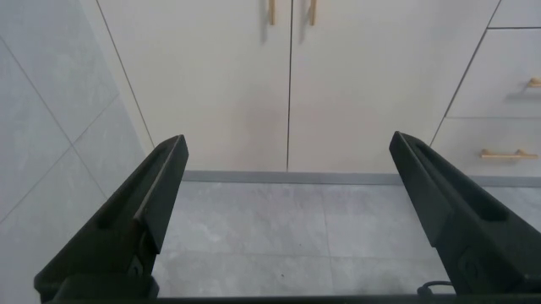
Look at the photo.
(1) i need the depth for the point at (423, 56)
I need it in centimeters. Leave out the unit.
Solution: 62.1
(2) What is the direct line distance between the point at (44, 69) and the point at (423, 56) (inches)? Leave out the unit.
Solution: 29.9
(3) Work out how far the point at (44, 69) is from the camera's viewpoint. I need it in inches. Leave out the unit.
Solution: 18.5
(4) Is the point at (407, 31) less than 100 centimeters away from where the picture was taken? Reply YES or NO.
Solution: YES
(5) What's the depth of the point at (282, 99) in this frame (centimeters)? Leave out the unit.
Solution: 70.8
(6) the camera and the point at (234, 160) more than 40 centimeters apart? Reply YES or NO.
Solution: YES
